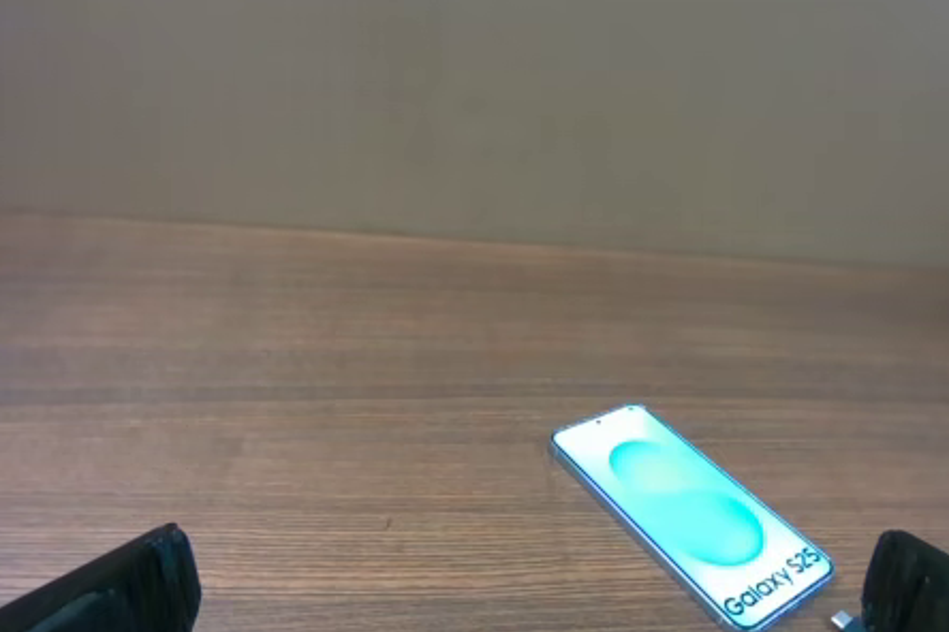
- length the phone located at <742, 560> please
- It measures roughly 15 cm.
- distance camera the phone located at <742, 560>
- I'd estimate 32 cm.
